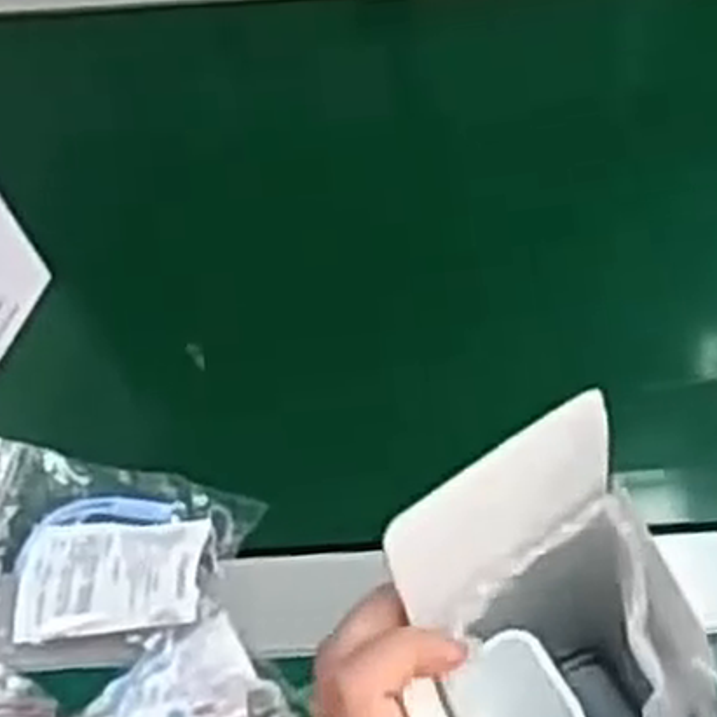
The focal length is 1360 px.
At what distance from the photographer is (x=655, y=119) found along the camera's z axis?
838 millimetres

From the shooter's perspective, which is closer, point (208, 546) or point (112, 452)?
point (208, 546)

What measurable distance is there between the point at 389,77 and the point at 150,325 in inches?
8.02

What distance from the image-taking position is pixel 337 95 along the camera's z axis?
2.651 feet

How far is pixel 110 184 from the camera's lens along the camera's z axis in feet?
2.521

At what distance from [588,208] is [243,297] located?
23.3 cm

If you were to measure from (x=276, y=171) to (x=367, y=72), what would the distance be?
0.081 metres

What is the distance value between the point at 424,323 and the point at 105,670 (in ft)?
1.166

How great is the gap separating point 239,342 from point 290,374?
0.128 ft

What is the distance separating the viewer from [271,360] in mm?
842

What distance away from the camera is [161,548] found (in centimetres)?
59.7

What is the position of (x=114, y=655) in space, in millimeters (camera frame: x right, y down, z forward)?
(-98, 119, 583)

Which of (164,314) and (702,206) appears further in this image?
(702,206)

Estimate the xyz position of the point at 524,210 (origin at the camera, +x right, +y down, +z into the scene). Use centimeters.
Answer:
(10.6, -9.5, 86.4)

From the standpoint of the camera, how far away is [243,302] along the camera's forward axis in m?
0.828

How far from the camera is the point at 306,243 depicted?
32.76 inches

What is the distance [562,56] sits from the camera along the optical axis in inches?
31.99

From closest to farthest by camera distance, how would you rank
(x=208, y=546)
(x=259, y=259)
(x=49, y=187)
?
1. (x=208, y=546)
2. (x=49, y=187)
3. (x=259, y=259)

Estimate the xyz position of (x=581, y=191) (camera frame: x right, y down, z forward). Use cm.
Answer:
(14.4, -10.8, 86.5)

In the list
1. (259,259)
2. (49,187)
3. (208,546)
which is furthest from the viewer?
(259,259)

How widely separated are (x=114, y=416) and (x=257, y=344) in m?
0.094

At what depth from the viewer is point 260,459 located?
850mm

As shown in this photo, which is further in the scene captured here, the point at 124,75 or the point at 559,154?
the point at 559,154
